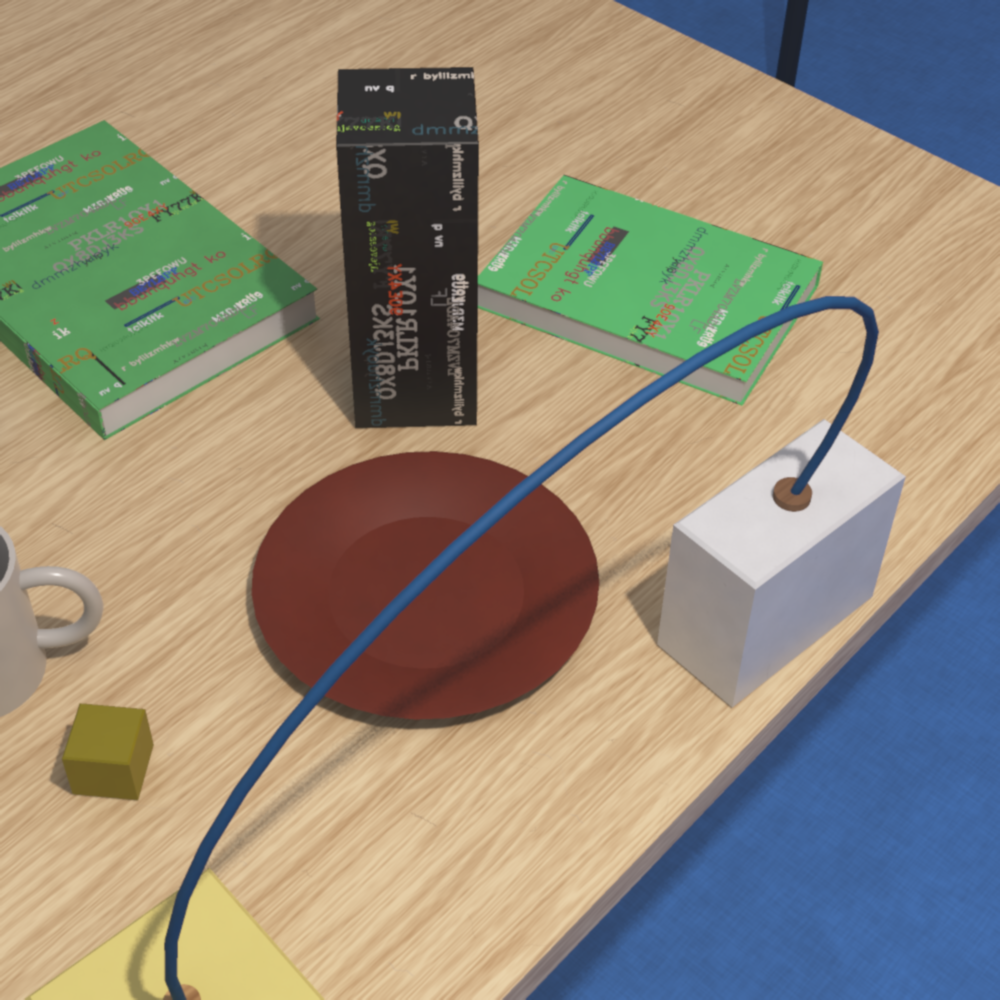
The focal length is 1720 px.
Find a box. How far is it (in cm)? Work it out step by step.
Pixel: (410, 243)
Edges: (343, 248), (477, 246)
Span in pixels = sqrt((477 - 343)^2 + (248 - 246)^2) = 134 px
Physical span: about 7.3 cm
Depth = focal length * physical span / span in pixels = 1720 * 7.3 / 134 = 93.7 cm
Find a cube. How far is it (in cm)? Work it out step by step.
Pixel: (108, 751)
Edges: (103, 796), (112, 706)
Span in pixels = sqrt((112 - 103)^2 + (796 - 706)^2) = 90 px
Physical span: about 4.5 cm
Depth = focal length * physical span / span in pixels = 1720 * 4.5 / 90 = 86.0 cm
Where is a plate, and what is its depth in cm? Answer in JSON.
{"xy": [460, 619], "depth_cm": 93.2}
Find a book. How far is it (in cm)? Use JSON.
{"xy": [646, 285], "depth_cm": 109.5}
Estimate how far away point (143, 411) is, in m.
1.037
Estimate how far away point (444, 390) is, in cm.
101.4
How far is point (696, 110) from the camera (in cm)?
126.0
